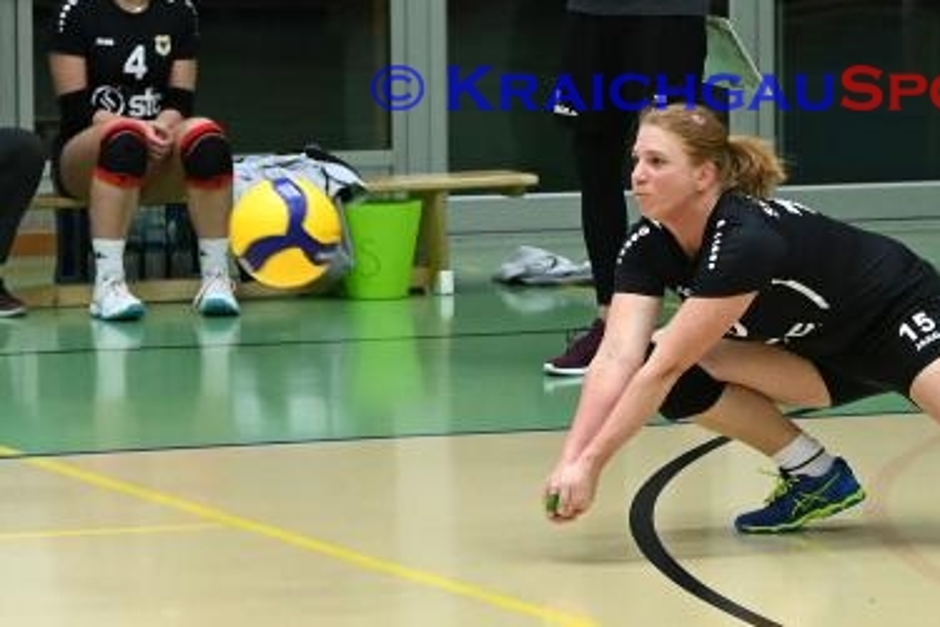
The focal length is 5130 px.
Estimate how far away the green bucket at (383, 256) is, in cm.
1754.1
